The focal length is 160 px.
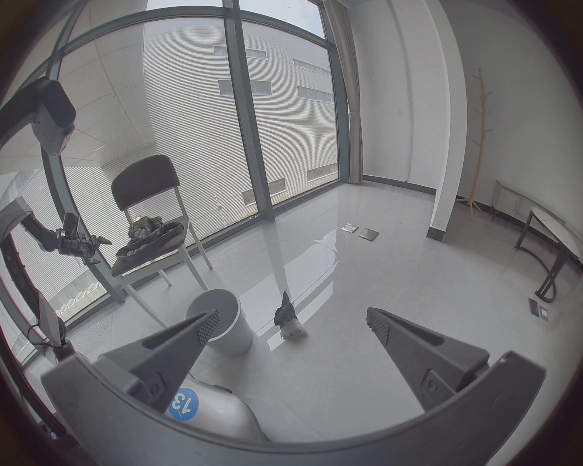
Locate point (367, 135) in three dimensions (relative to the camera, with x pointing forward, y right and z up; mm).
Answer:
(1975, 1143, 1467)

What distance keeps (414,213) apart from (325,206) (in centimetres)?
94.2

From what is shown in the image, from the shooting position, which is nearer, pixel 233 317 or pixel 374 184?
pixel 233 317

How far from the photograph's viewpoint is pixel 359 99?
1.607m

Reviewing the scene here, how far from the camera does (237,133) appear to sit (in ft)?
3.853

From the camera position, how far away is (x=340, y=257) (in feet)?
3.236

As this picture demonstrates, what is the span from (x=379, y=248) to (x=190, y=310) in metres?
1.135

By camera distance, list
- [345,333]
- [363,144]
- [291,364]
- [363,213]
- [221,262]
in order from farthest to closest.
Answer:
[363,144]
[363,213]
[221,262]
[345,333]
[291,364]

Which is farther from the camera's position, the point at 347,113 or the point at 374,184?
the point at 374,184

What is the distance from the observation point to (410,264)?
826 millimetres

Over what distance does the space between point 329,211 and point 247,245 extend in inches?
33.85

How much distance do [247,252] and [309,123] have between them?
5.372ft

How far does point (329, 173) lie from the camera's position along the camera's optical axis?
7.191 ft

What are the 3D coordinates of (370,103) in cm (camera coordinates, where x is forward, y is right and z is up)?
(167.3, 112.8, 183.8)

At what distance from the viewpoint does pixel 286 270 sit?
0.955 meters

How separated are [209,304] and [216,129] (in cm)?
125.7

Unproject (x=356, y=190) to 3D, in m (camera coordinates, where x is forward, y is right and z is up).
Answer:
(2.022, 0.902, 0.591)

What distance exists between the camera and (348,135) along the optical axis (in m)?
1.942

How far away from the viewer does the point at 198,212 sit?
46.62 inches

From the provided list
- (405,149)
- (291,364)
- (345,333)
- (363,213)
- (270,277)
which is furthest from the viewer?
(405,149)

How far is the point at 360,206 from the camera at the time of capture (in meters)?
1.588

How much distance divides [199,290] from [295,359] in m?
0.699

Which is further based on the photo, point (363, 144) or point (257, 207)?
point (363, 144)
